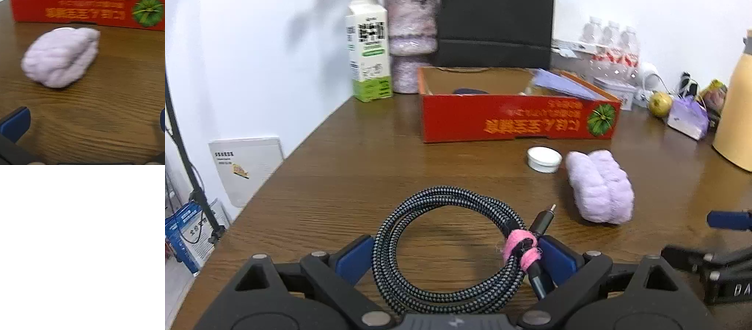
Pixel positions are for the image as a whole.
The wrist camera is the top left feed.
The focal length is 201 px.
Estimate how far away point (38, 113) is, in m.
0.190
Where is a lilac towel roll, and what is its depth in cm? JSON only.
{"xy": [62, 56], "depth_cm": 20.4}
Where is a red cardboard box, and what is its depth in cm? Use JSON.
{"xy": [90, 9], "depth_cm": 36.7}
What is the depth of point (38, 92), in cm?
21.7
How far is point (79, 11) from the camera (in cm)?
37.4
